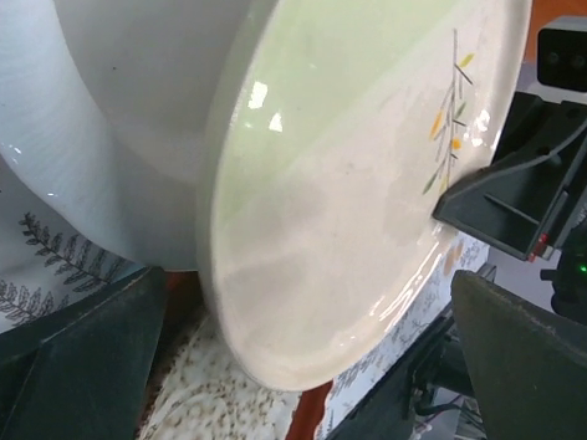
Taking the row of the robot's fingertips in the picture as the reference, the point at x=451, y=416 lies below it.
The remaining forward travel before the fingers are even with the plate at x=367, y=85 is 55 millimetres.
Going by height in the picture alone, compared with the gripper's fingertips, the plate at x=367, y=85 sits higher.
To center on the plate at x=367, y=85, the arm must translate right.
